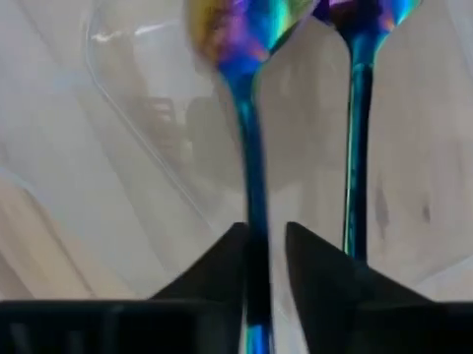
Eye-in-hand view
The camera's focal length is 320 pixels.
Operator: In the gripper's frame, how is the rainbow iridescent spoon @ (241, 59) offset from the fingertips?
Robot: 10 mm left, 56 mm up, 7 mm forward
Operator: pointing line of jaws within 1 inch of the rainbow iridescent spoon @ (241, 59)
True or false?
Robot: False
